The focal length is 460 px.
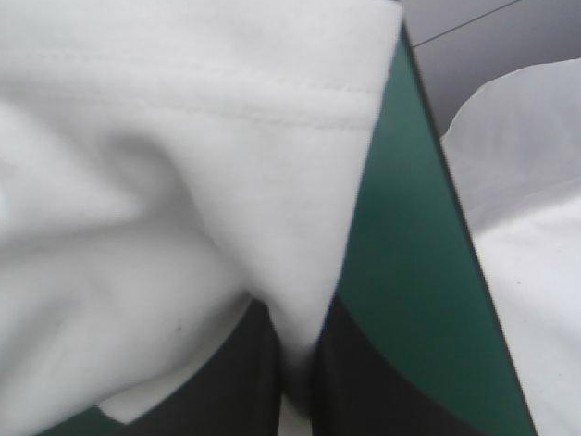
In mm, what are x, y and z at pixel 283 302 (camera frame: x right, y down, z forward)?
(-1, 18, 97)

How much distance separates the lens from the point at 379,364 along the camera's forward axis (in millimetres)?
83

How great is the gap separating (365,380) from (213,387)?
0.081 ft

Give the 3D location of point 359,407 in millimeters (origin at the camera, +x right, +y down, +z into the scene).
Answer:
(10, 28, 69)

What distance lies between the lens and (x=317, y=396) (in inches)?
3.69

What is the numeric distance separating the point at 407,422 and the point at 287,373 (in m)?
0.042

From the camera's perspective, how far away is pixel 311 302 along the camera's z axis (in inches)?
3.83

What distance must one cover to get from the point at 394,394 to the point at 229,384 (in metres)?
0.026

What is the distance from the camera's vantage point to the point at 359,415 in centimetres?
6.6

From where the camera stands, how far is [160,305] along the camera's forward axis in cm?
11.2

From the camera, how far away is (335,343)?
8.9 cm

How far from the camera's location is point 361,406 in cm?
6.9

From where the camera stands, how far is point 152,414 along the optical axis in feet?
0.216

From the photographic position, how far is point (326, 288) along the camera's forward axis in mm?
98

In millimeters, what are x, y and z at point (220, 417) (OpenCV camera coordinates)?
(-10, 28, 66)

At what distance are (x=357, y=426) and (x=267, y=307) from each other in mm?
44
